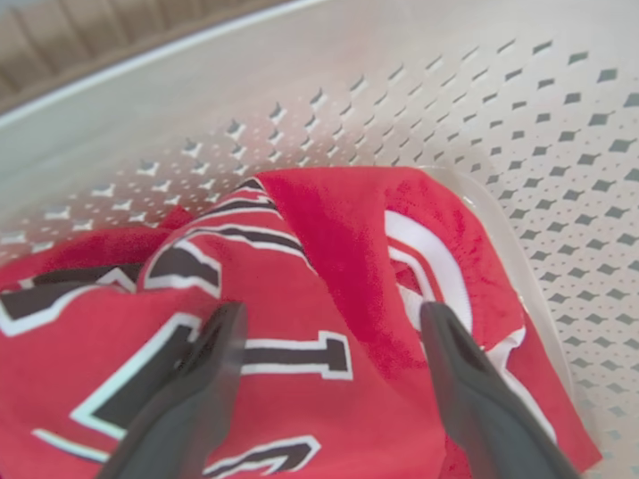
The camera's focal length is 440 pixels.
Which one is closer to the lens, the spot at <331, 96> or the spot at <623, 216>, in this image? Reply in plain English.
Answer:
It's the spot at <331, 96>.
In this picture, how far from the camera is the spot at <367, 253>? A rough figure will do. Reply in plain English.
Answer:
The depth is 5 inches.
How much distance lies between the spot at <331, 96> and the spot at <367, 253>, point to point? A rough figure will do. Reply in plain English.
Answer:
Approximately 2 inches.
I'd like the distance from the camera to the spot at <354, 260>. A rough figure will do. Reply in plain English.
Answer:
Its depth is about 5 inches.
